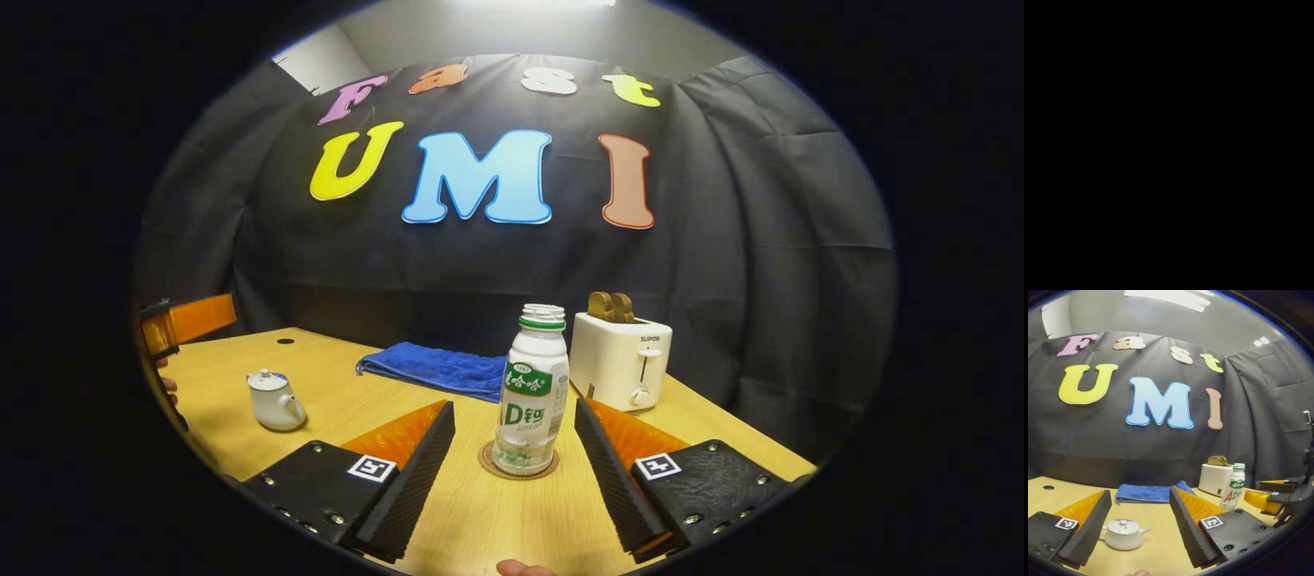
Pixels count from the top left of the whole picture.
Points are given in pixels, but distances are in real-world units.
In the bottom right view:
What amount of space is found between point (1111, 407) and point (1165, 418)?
291 mm

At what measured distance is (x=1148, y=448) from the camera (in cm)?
62.2

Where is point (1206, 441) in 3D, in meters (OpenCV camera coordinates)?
(0.221, 0.057, 0.758)

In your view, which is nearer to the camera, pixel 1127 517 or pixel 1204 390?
pixel 1127 517

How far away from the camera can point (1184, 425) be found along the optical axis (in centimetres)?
71.5

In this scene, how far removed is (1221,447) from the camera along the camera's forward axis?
0.80 meters

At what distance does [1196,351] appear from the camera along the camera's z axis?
3.100 ft

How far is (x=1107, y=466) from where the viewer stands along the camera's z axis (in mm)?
539

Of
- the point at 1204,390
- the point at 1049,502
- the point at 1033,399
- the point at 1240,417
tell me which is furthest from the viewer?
the point at 1240,417

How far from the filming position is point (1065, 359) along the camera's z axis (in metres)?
0.51

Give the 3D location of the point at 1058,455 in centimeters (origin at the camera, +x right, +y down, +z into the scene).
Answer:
(-55.7, 12.7, 43.9)

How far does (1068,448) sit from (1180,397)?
0.71 m

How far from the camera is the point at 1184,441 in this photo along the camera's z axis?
0.70 metres

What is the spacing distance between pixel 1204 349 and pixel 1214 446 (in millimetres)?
1090

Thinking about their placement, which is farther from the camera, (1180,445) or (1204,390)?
(1204,390)

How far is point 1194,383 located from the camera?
819 mm

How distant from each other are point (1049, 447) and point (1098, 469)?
12.13 inches
